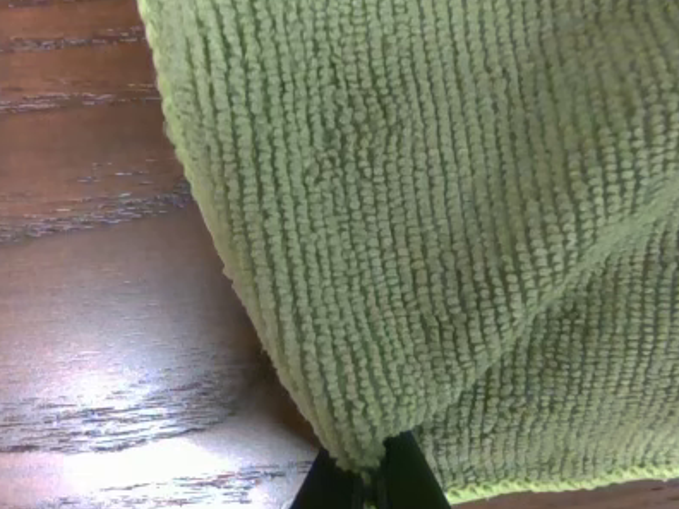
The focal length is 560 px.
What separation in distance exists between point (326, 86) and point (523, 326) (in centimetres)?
4.7

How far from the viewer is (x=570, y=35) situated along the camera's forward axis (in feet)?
0.256

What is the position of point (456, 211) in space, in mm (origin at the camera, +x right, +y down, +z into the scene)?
(18, -6, 82)

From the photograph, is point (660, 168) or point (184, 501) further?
point (184, 501)

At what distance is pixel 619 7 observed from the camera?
0.252 feet

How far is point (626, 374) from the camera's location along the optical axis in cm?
8.7

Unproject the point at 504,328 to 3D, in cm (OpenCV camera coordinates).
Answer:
(2.5, 1.1, 8.4)

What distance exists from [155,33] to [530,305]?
0.066m

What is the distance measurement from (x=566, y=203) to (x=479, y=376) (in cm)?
2.9

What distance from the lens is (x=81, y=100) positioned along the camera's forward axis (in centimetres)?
8.2

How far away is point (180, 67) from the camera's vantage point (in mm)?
76

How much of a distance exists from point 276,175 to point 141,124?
2.2 centimetres

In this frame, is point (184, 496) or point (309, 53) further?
point (184, 496)

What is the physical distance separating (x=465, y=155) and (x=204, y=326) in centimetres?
4.9

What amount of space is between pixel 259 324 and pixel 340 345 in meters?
0.012

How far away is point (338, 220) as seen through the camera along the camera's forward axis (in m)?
0.083

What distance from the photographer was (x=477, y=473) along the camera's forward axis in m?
0.092

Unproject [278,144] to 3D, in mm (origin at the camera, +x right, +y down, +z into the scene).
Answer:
(-8, -15, 79)

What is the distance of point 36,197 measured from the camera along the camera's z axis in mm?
86

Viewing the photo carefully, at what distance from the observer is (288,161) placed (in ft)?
0.263
